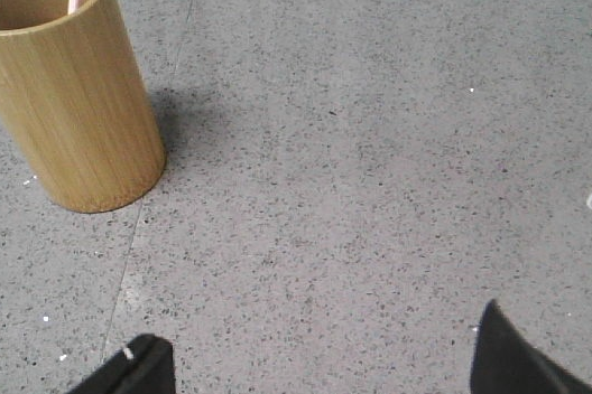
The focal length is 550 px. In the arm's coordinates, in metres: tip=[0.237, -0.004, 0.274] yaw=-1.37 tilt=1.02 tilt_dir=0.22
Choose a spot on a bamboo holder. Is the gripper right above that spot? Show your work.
Bamboo holder: pixel (59, 77)
Spot straight below the gripper: below the image
Gap right in the image ≈ -0.126 m
Gap up in the image ≈ 0.176 m
Image right, in the arm's axes = (cos(yaw), sin(yaw)) = (cos(-1.37), sin(-1.37)) = (0.199, -0.980)
Image up, in the arm's axes = (-sin(yaw), cos(yaw)) = (0.980, 0.199)
Move = gap right × image right + gap up × image up = -0.126 × (0.199, -0.980) + 0.176 × (0.980, 0.199) = (0.147, 0.159) m
Goal = tip + move = (0.237, -0.004) + (0.147, 0.159) = (0.384, 0.155) m
Distance to move = √(0.147² + 0.159²) = 0.217 m
Lined up (within 0.02 m)? 0.217 ≥ 0.02, so no
